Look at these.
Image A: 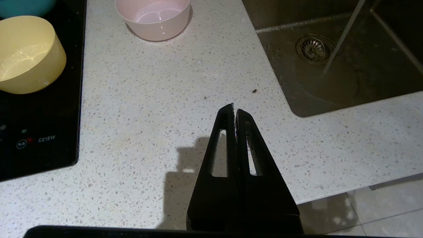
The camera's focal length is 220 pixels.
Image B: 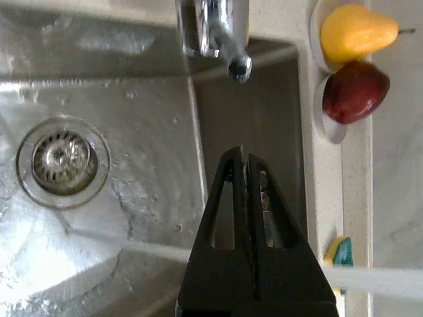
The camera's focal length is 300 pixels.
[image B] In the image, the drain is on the left.
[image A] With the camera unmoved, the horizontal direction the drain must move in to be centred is left.
